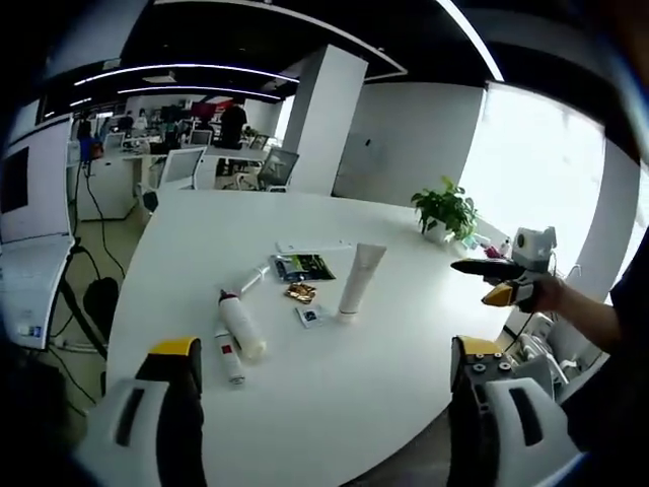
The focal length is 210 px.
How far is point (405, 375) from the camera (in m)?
0.34
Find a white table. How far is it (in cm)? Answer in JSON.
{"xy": [334, 406], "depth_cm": 26.2}
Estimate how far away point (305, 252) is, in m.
0.66
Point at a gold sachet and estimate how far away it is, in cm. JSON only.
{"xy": [300, 294], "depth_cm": 48.0}
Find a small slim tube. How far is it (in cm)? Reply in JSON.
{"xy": [229, 360], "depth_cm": 26.4}
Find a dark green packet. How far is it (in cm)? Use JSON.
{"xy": [302, 267], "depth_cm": 57.8}
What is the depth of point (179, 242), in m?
0.52
